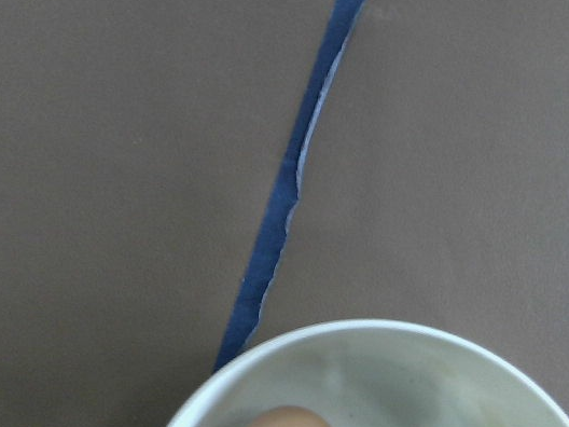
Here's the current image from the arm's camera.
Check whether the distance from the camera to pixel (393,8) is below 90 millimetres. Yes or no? no
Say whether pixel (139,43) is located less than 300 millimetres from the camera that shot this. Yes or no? yes
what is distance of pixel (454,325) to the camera 170 millimetres
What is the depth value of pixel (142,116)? 177 millimetres
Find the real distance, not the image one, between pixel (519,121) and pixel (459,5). 46 millimetres
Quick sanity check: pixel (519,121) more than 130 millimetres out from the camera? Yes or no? yes
